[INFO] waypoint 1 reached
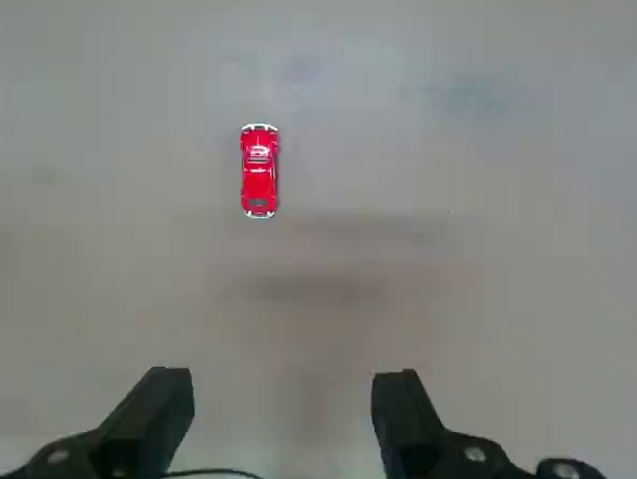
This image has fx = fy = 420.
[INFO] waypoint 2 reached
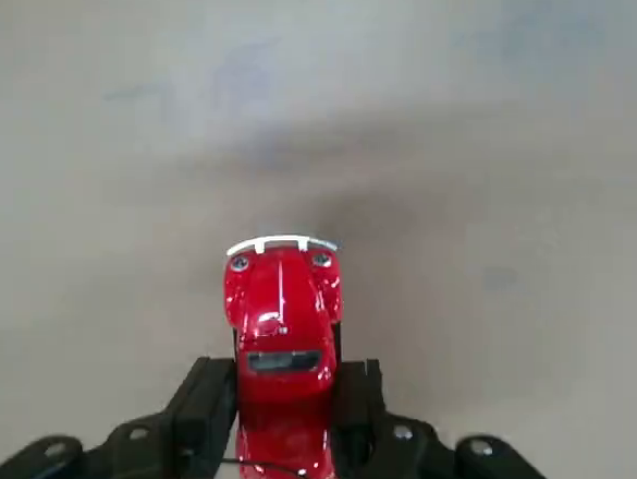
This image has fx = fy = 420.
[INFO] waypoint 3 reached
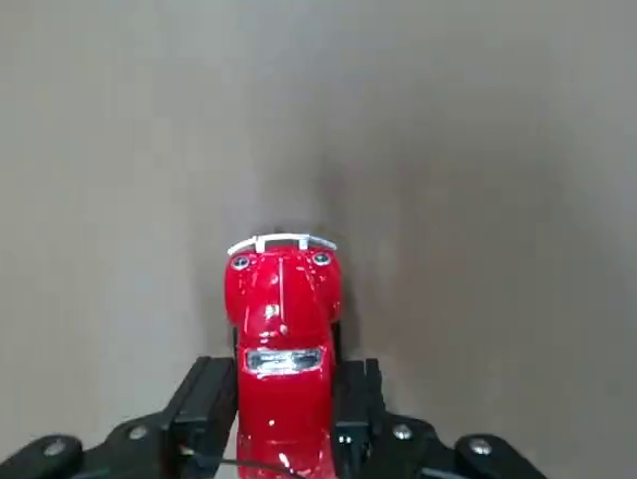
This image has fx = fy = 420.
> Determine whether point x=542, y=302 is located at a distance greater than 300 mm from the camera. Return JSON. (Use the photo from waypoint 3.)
{"value": false}
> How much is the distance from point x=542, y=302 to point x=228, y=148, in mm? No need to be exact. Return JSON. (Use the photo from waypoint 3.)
{"value_mm": 152}
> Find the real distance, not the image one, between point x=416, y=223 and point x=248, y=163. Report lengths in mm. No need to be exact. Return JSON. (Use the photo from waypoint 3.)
{"value_mm": 79}
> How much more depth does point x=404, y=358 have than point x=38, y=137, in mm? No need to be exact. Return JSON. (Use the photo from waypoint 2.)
{"value_mm": 73}
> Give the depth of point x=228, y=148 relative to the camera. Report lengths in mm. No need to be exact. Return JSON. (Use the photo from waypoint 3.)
{"value_mm": 188}
